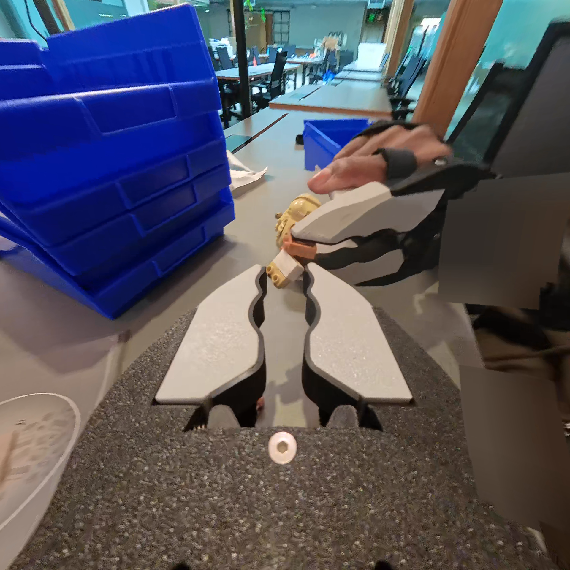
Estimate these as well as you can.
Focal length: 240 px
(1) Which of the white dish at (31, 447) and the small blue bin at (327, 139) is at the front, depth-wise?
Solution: the white dish
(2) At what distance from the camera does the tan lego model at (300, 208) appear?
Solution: 27.1cm
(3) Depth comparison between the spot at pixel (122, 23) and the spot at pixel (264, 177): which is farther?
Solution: the spot at pixel (264, 177)
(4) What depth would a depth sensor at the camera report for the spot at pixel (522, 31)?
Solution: 270.3cm
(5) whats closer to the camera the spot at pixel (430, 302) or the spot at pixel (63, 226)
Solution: the spot at pixel (63, 226)
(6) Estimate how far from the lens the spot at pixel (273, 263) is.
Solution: 13.6cm
